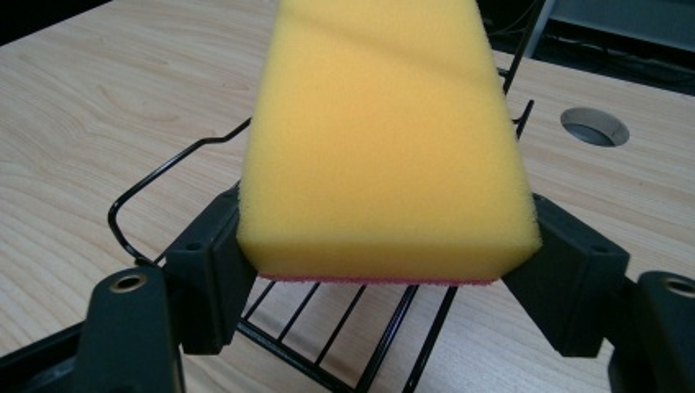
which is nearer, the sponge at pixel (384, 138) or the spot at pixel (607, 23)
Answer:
sponge at pixel (384, 138)
